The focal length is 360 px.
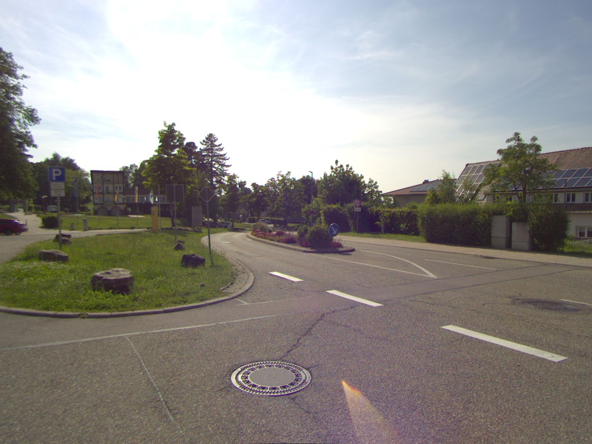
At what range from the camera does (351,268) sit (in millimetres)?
10742

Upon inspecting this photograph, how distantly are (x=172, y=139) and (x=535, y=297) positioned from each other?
34304 mm

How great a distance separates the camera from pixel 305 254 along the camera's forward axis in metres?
14.7

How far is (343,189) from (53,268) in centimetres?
3950

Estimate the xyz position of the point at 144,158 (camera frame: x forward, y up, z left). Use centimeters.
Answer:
(3390, 562, 1407)

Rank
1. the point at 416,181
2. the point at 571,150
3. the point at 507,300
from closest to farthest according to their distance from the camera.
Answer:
the point at 507,300 → the point at 571,150 → the point at 416,181

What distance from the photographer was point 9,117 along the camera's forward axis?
37451mm

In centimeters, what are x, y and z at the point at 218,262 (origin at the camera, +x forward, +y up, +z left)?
(1013, -108, 215)

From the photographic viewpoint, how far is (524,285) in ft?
27.3

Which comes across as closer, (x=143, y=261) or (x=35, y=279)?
(x=35, y=279)

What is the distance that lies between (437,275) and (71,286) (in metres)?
8.38

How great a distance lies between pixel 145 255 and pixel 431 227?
1610 centimetres

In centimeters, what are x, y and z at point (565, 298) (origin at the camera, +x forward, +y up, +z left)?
(707, -142, -522)

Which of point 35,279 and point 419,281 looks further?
point 419,281

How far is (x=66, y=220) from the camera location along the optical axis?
179 feet

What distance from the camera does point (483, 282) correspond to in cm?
878

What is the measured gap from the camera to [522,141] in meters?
17.8

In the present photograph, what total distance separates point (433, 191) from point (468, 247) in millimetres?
15968

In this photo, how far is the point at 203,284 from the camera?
300 inches

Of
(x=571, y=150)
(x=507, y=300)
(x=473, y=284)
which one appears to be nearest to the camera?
(x=507, y=300)

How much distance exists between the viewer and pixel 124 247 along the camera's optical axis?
12.6m

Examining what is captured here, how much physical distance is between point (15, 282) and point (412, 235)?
2292cm
